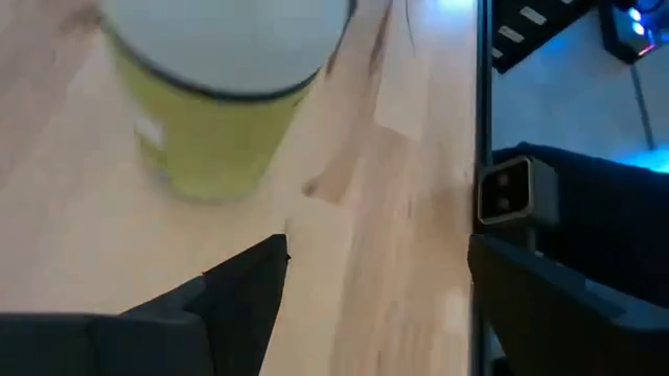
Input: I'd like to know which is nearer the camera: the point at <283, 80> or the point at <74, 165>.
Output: The point at <283, 80>.
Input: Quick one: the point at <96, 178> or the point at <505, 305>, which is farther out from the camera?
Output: The point at <96, 178>.
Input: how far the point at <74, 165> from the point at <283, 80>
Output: ~15.9 cm.
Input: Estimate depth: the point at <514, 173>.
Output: ~23.1 cm.
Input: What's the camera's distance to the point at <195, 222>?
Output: ~20.5 cm.
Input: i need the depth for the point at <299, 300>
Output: ~21.9 cm.
